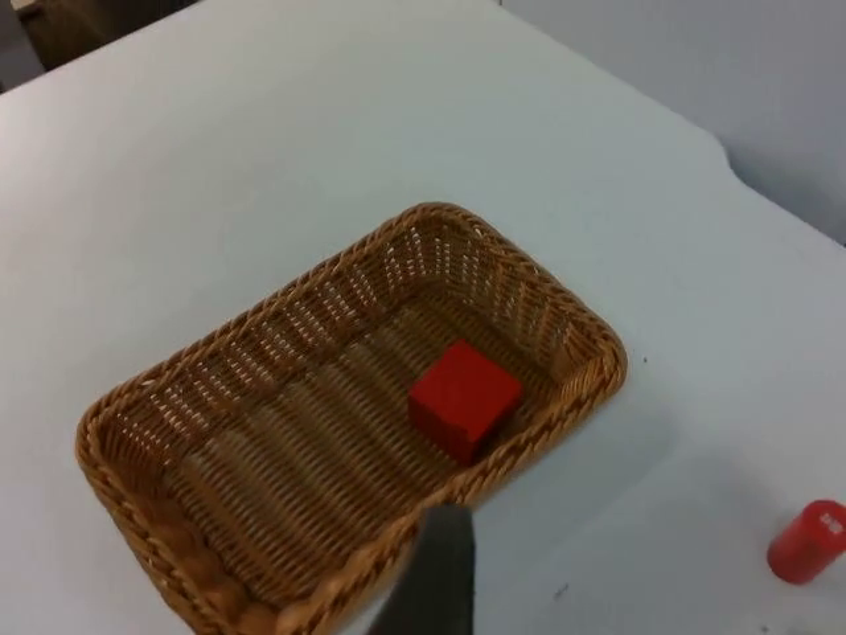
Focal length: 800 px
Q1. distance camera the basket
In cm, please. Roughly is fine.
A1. About 56 cm

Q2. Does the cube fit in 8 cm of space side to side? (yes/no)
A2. Yes

